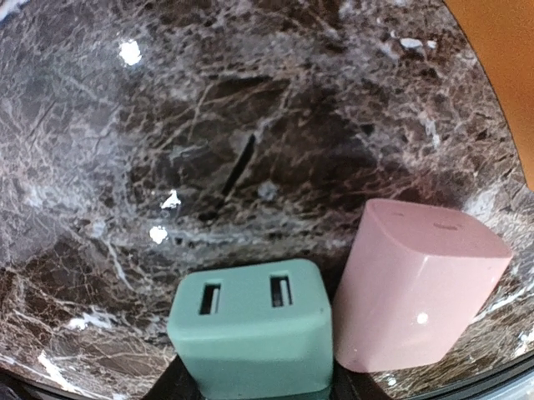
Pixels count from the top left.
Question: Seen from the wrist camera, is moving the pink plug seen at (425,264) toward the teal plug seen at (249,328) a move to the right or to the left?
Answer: left

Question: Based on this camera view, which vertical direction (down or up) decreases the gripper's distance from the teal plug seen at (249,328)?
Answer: up

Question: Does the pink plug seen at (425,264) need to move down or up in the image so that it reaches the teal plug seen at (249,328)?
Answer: down

